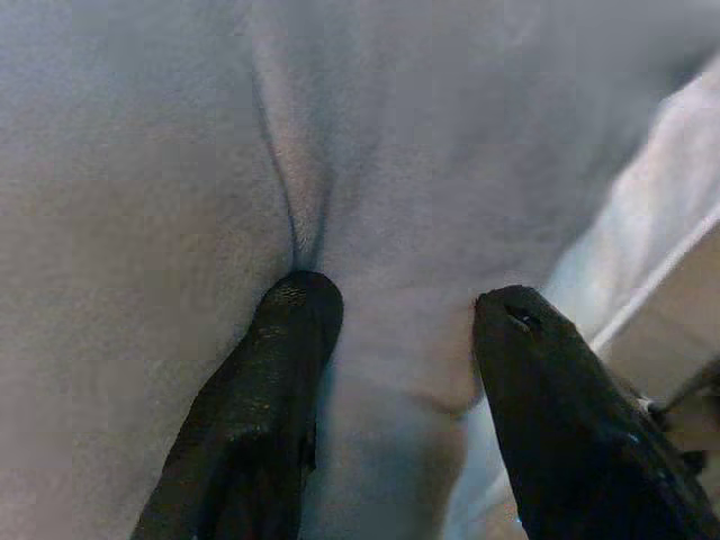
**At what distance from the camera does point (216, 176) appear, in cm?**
~7.6 centimeters.

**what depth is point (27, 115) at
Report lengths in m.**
~0.062 meters.

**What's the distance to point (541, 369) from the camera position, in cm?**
~7.2 centimeters.

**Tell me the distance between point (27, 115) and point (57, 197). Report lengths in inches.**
~0.4 inches.

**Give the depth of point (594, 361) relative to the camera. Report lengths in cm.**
~7.1 centimeters.

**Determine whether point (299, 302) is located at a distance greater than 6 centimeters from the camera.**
Yes.

